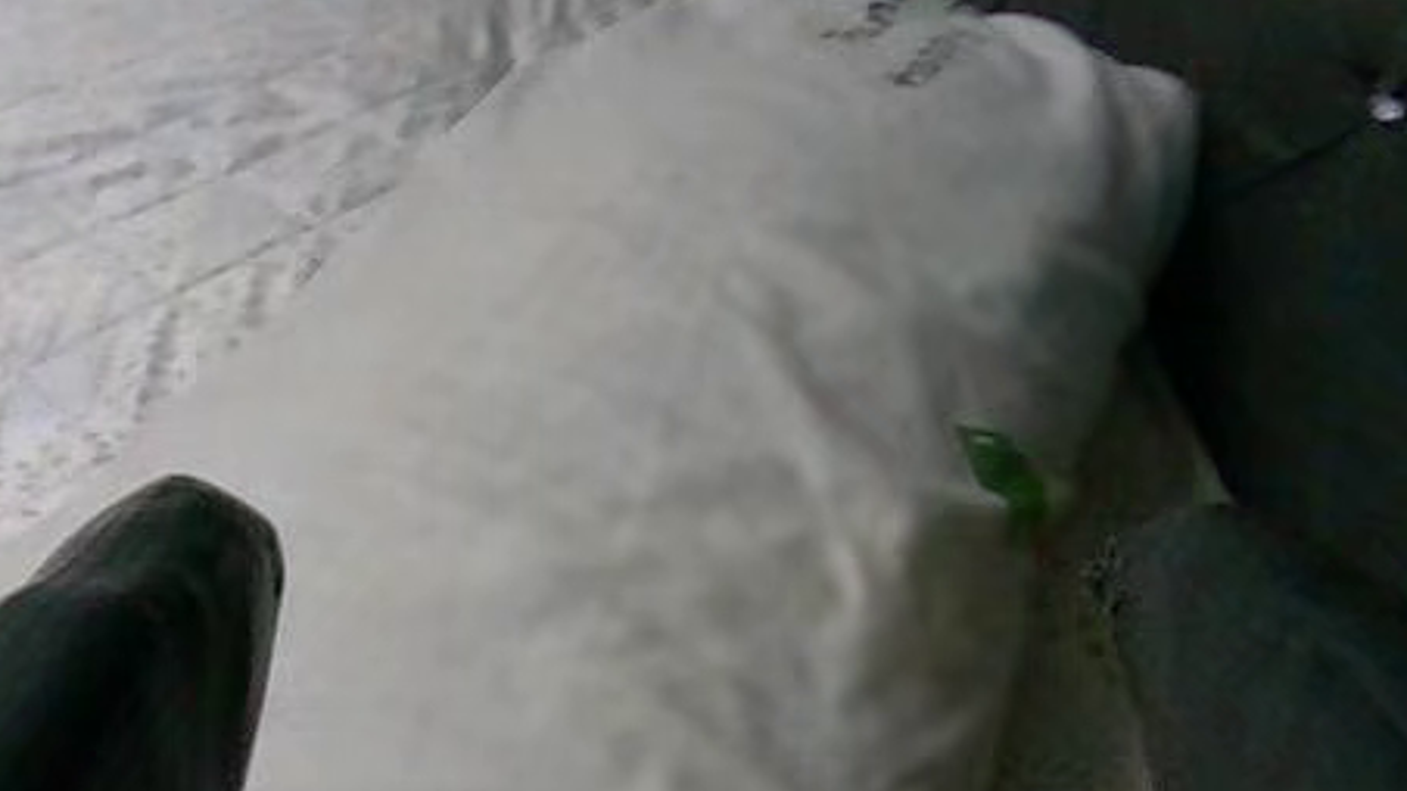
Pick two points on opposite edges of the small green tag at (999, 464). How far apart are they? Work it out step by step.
Physical size ≈ 4.1 cm
Endpoints: (974, 427), (1041, 525)
Size in the image = √((1041 - 974)² + (525 - 427)²) = 119 px
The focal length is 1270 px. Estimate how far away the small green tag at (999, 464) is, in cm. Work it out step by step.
Distance = focal length × physical size / size in the image = 1270 × 4.1 / 119 = 43.8 cm
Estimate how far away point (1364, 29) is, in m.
0.447
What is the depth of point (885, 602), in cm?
34.9
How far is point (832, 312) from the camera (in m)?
0.411
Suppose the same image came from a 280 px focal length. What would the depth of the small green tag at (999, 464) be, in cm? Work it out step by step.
Distance = focal length × physical size / size in the image = 280 × 4.1 / 119 = 9.6 cm
